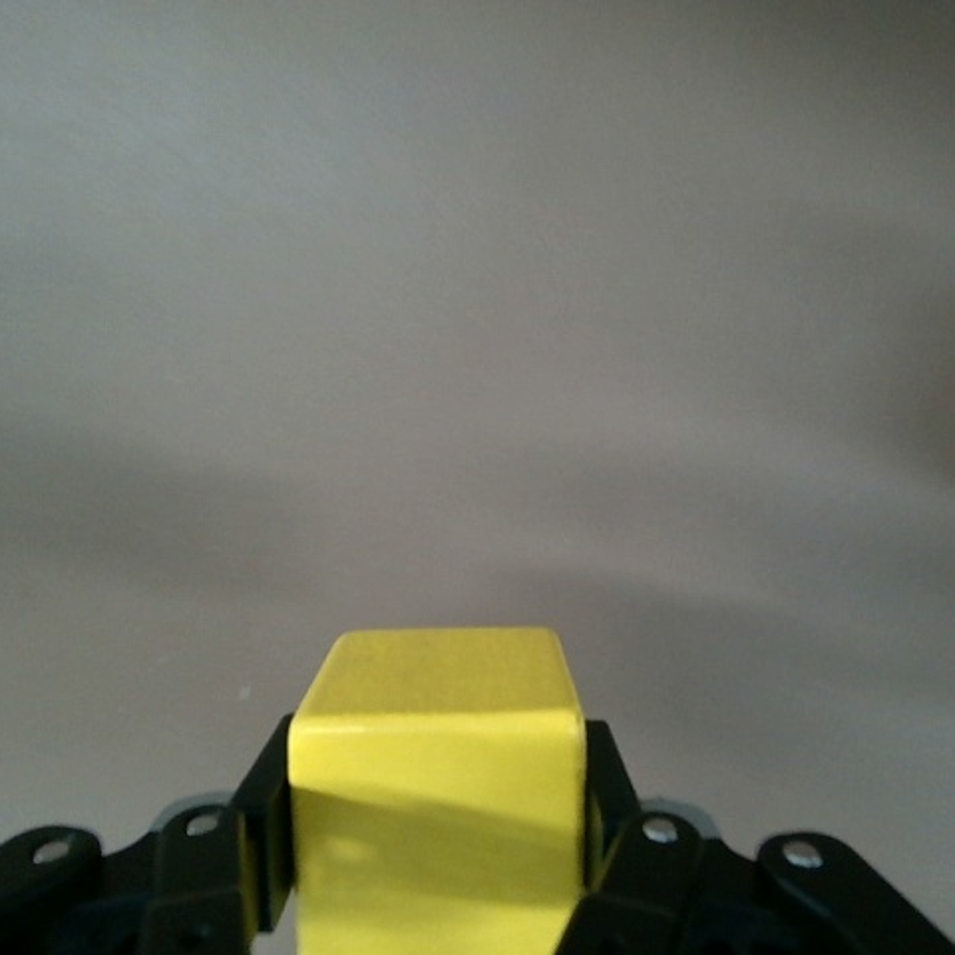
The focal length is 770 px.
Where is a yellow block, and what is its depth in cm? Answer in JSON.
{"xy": [438, 741], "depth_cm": 12.9}
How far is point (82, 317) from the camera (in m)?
0.32
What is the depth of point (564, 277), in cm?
32.0
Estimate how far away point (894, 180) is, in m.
0.31
